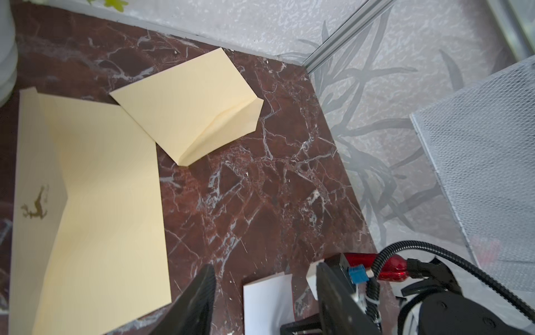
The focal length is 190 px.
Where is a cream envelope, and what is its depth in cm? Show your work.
Pixel: (196, 106)
Endpoints: (171, 67), (213, 149)
Apparent size = sqrt((213 - 171)^2 + (149 - 67)^2) = 92 px
Actual size ≈ 13.5 cm
Depth = focal length * actual size / apparent size = 190 * 13.5 / 92 = 27.9 cm
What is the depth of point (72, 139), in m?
0.193
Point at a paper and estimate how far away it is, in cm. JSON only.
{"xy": [268, 300], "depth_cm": 27.7}
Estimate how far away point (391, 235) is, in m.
0.557
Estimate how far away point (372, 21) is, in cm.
48.7
